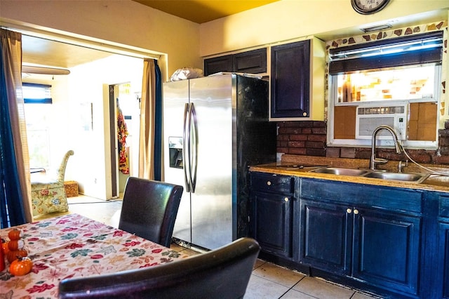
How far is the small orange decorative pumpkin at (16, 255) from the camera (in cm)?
112.0
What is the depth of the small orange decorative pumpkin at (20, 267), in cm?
102.4
